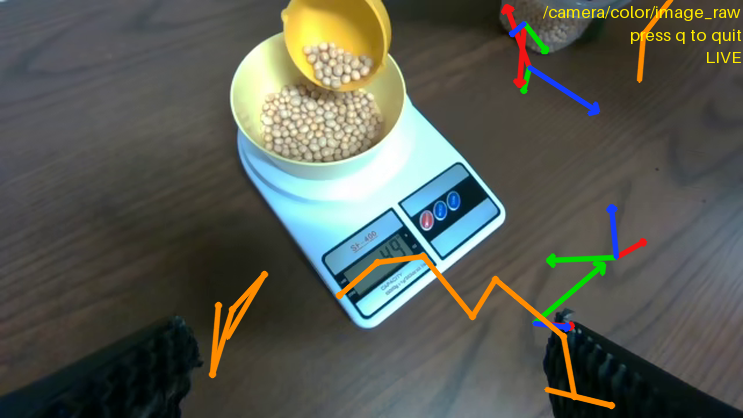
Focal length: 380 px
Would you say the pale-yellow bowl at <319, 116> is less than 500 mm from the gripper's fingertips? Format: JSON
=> {"estimate": true}
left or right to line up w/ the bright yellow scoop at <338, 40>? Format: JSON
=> {"estimate": "left"}
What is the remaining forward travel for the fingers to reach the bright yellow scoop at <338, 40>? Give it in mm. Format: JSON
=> {"estimate_mm": 220}
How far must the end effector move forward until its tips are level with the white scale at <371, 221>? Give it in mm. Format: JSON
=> {"estimate_mm": 182}
